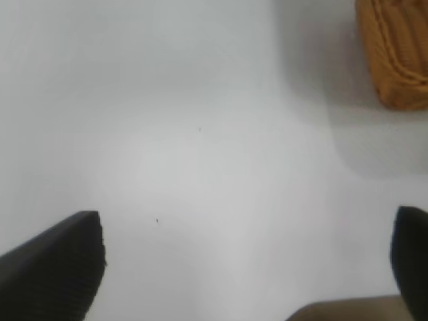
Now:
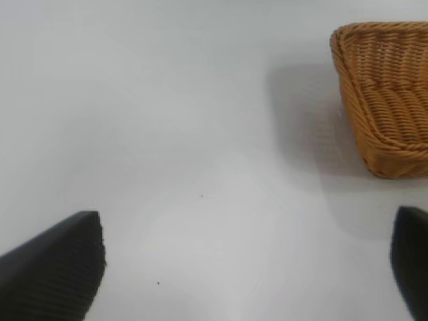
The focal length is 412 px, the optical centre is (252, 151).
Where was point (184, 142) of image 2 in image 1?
[180, 65]
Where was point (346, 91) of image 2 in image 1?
[363, 11]
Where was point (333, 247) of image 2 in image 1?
[338, 183]
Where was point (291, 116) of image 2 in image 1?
[298, 35]
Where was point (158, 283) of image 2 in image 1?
[157, 219]
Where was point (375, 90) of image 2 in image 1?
[395, 6]
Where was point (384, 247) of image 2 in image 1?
[391, 185]
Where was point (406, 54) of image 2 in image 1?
out of view
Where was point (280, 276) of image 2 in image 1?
[282, 214]
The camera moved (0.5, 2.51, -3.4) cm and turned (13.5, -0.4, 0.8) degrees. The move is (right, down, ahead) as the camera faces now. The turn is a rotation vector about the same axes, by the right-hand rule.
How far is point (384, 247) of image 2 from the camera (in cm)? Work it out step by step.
Same point in image 1: (391, 185)
Lens distortion: small
Without the rotation = (391, 185) rotated by (-13.5, 0.4, -0.8) degrees = (402, 285)
Parallax in y = 285 - 247 = 38 px
Pixels from centre = 285 - 151 = 134 px
Depth = (focal length × move down - pixels from centre × move ahead) / parallax = (412 × 2.51 - 134 × (-3.4)) / 38 = (1034.12 - (-455.6)) / 38 = 1489.72 / 38 = 39.2 cm
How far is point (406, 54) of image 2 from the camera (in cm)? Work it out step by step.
Same point in image 1: out of view, so can't triangulate
Depth by eye ≈ 50.2 cm
